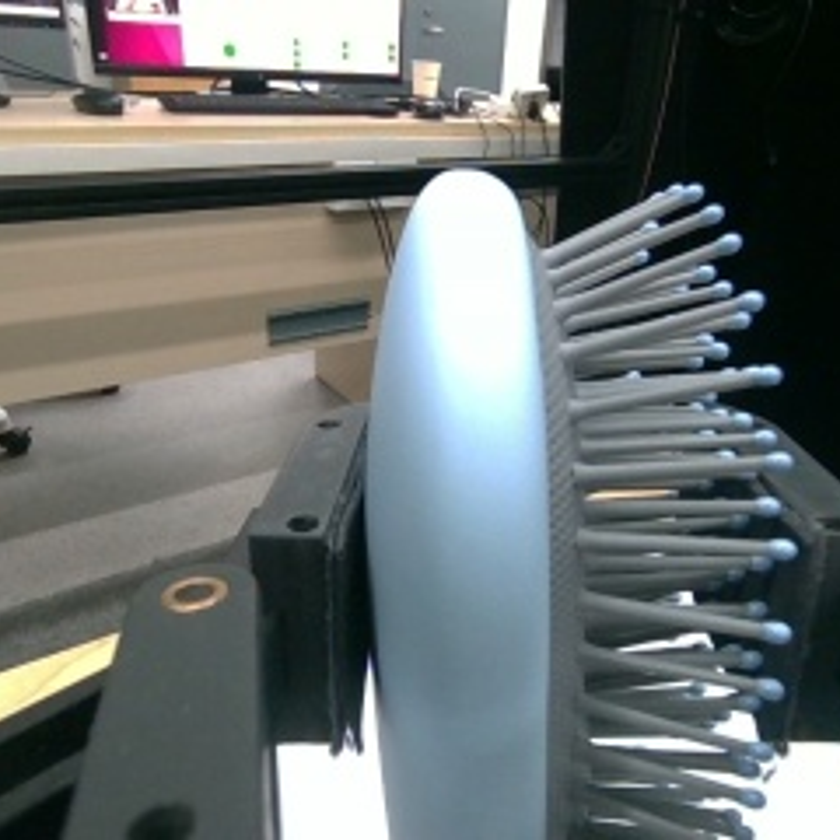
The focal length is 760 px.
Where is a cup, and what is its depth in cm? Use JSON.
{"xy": [432, 78], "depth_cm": 183.1}
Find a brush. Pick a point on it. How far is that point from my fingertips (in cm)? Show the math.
Where the fingertips would meet: pixel (521, 470), depth ≈ 11.4 cm
Brush: pixel (600, 561), depth ≈ 8.8 cm
Ahead = object depth - fingertip depth = 8.8 - 11.4 = -2.6 cm
Right of the fingertips ≈ 0.7 cm
Down from the fingertips ≈ 0.9 cm
Distance = √(ahead² + right² + down²) = √((-2.6)² + 0.7² + 0.9²) = 2.8 cm
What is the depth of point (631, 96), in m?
1.247
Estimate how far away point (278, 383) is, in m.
2.078
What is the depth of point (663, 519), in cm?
9.1
